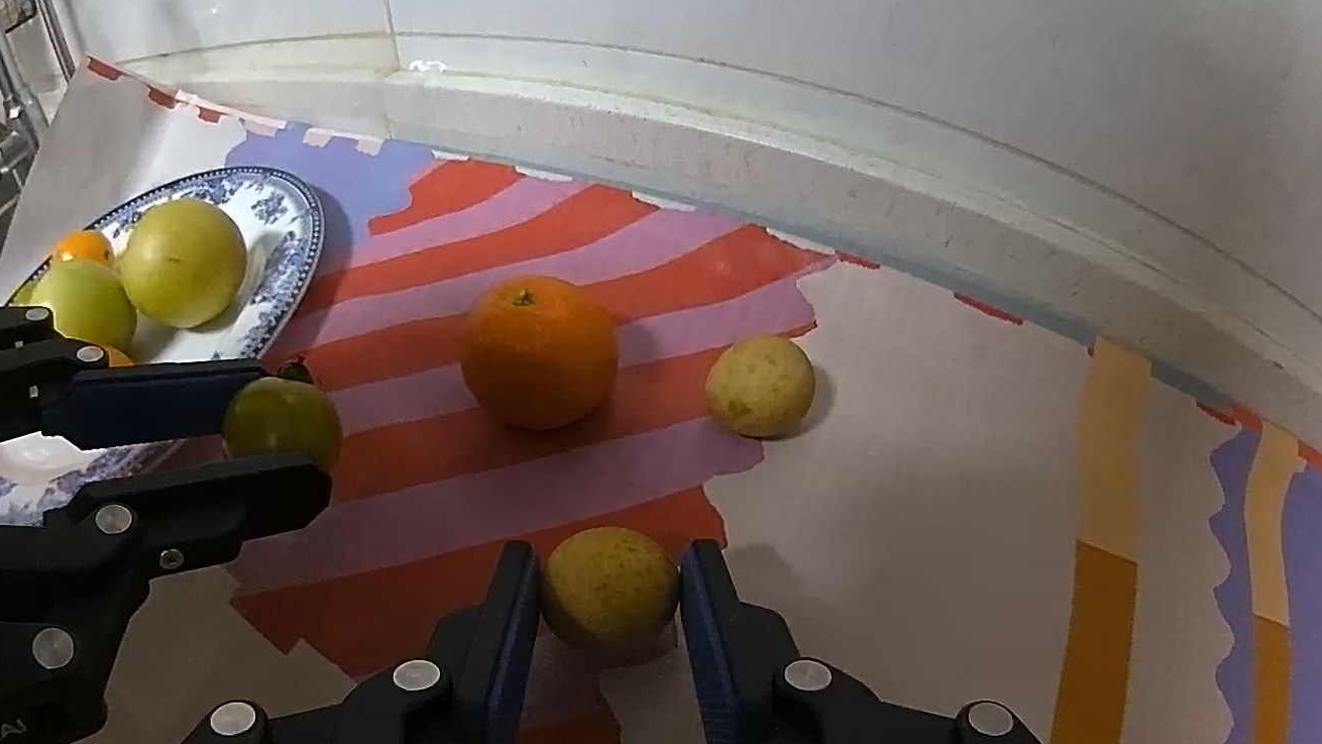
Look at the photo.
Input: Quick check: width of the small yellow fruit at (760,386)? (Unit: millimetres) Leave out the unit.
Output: 29
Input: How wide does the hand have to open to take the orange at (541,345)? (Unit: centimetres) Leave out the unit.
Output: 4.0
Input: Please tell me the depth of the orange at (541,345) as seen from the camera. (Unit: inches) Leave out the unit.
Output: 5.9
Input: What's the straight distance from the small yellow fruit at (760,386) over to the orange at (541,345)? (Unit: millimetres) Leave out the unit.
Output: 55
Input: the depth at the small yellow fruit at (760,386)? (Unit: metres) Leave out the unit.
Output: 0.151
